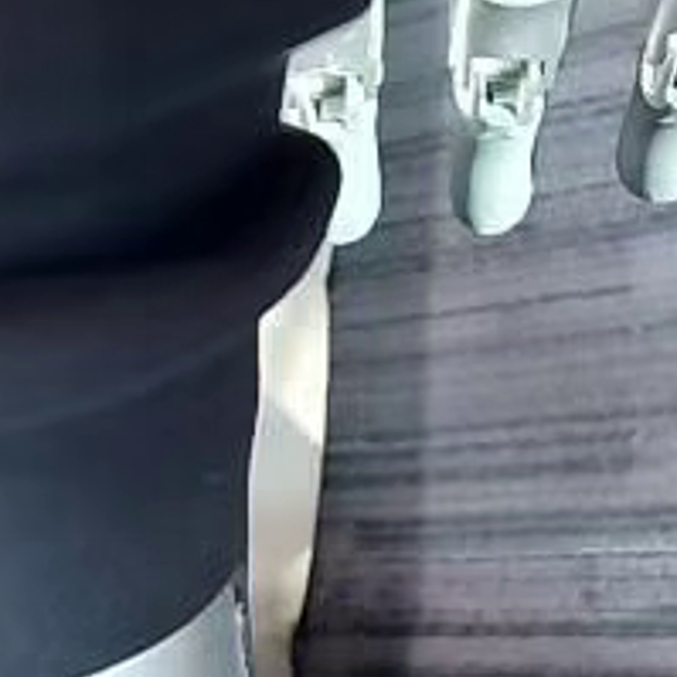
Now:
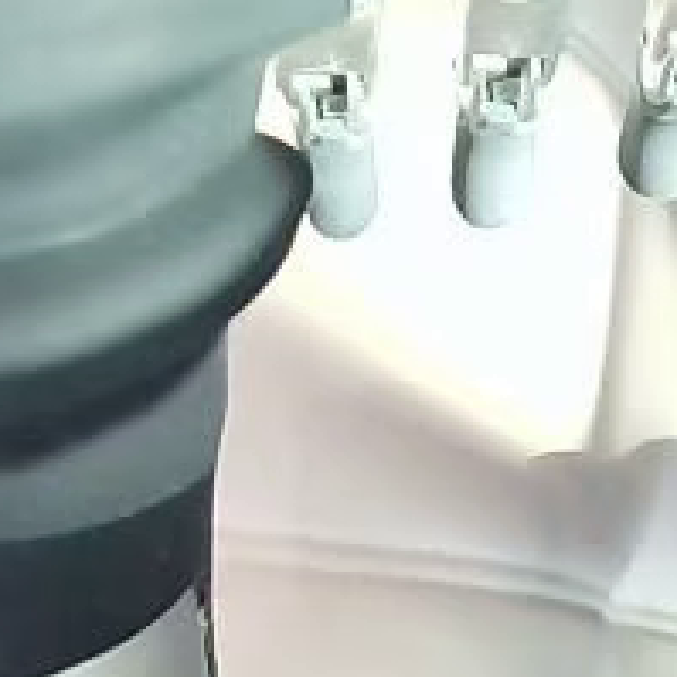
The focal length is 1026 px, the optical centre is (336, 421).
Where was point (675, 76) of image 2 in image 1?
on the gripper
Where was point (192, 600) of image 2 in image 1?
on the gripper
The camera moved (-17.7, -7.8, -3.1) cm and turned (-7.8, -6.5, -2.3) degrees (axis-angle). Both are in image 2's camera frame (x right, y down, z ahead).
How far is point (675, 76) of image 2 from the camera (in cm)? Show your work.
Same point in image 1: it moves with the camera, so can't triangulate
Estimated depth: about 15.4 cm
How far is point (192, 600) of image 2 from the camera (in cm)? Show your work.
Same point in image 1: it moves with the camera, so can't triangulate
Estimated depth: about 7.0 cm
